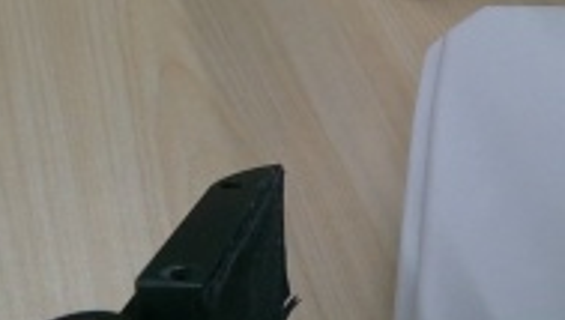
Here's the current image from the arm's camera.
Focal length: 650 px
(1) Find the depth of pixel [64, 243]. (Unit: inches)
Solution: Pixel [64, 243] lies at roughly 7.7 in from the camera.
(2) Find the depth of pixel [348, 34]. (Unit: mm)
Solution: The distance from the camera to pixel [348, 34] is 219 mm.
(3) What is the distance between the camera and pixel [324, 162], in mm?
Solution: Pixel [324, 162] appears at a camera distance of 195 mm.
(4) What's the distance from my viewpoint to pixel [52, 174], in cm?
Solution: Pixel [52, 174] is at a depth of 20.9 cm.
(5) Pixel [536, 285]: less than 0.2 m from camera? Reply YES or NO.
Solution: YES.
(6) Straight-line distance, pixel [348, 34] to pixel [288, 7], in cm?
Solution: Pixel [348, 34] and pixel [288, 7] are 2.5 cm apart.
